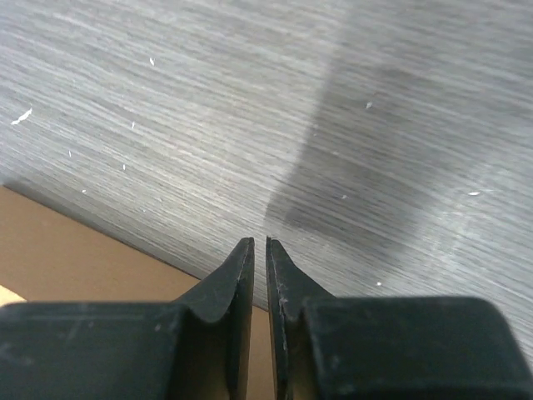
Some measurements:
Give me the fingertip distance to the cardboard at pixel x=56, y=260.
~0.117 metres
